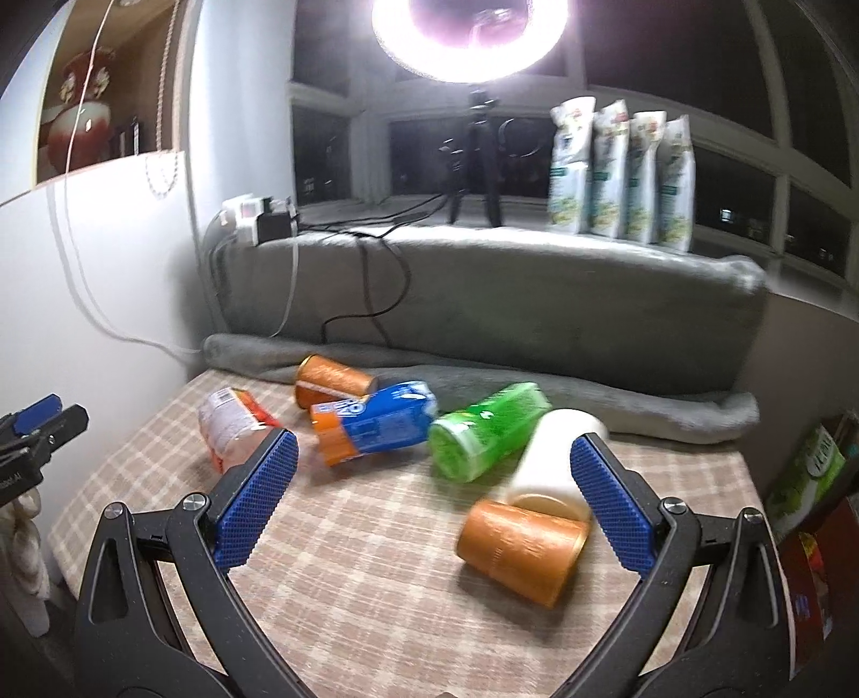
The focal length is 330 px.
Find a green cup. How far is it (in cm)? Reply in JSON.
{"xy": [485, 429], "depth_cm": 28.1}
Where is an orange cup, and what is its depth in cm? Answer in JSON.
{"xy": [521, 541], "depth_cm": 17.9}
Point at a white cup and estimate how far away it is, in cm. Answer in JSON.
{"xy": [552, 463], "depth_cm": 23.0}
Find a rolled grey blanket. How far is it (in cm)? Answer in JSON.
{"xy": [483, 377], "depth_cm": 36.9}
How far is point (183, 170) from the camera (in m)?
0.405
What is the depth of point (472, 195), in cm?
104.6
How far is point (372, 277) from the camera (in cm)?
39.3
